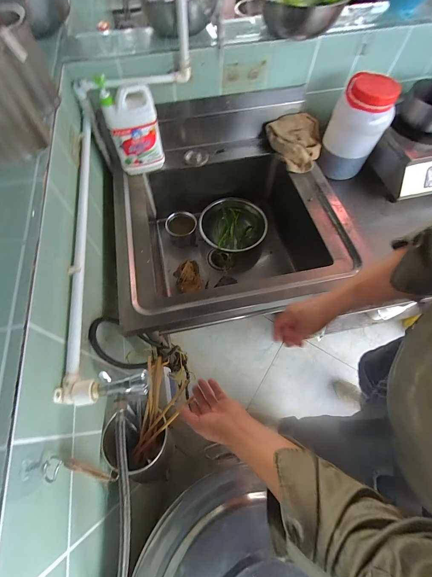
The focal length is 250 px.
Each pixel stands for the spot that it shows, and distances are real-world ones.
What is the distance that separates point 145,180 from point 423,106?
0.91 m

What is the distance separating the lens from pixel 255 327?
1.43 metres

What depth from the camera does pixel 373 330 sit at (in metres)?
1.32

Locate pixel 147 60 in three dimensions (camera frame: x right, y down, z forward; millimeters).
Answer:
(-192, -629, 709)

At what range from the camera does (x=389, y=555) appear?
23.4 centimetres

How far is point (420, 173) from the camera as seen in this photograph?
0.84 metres

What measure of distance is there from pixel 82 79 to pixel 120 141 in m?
0.17

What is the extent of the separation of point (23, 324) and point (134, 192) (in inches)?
26.77

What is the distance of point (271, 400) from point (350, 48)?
56.36 inches

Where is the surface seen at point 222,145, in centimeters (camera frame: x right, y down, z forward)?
(2.1, -52.8, 95.3)

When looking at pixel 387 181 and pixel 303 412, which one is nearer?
pixel 387 181

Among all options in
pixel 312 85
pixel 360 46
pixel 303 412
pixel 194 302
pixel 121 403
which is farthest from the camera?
pixel 303 412

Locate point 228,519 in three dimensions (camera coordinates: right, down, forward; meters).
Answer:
(0.021, 0.404, 0.439)

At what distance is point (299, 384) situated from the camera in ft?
4.43

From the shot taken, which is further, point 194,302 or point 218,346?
point 218,346

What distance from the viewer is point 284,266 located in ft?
3.41

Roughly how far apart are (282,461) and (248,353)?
3.603ft

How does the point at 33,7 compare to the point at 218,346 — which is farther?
the point at 218,346

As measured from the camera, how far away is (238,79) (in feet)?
2.69

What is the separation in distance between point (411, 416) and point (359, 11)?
1.12 meters

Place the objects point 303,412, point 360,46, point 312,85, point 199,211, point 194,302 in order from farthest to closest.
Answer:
1. point 303,412
2. point 199,211
3. point 312,85
4. point 360,46
5. point 194,302

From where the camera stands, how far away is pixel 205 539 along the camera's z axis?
0.42 meters

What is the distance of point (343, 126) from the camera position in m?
0.84
